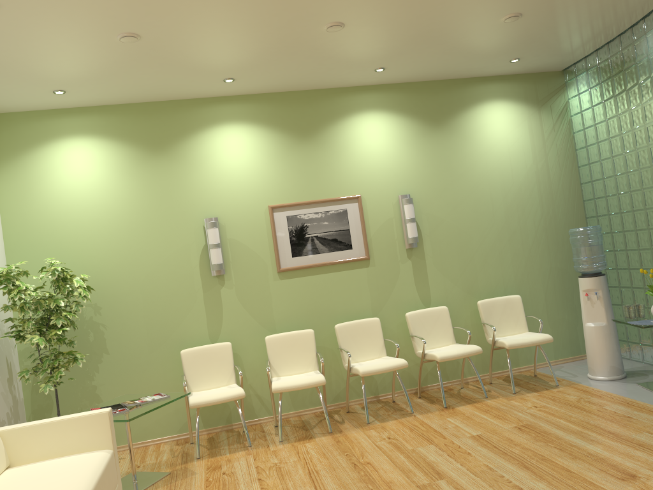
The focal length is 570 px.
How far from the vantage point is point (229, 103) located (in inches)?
229

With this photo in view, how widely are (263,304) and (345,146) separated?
1885 mm

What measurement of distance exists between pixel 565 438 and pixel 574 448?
225 millimetres

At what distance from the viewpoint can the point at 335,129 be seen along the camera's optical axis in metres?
6.03

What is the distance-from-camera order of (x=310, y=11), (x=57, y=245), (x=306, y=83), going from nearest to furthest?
(x=310, y=11) < (x=57, y=245) < (x=306, y=83)

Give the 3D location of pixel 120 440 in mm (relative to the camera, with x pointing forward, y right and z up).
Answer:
(5436, -1977, -1879)

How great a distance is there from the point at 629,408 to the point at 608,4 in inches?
133

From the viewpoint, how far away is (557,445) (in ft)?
13.3

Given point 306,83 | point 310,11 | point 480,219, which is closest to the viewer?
point 310,11

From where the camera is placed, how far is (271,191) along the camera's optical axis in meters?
5.86

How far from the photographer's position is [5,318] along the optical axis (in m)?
5.10

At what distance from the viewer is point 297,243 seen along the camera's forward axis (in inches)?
231

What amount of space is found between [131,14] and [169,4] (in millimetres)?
281

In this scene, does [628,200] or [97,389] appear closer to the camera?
[97,389]

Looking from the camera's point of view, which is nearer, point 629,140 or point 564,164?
point 629,140

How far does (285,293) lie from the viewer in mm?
5830

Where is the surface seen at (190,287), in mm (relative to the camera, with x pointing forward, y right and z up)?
(5639, -1358, -423)

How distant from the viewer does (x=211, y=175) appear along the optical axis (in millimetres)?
5738

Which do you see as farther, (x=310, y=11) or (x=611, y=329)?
(x=611, y=329)

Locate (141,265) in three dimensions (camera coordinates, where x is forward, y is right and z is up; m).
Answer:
(5.56, -1.81, -0.20)

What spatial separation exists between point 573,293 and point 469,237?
4.68 feet

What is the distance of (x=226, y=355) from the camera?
18.1 feet

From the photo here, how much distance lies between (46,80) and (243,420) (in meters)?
3.36
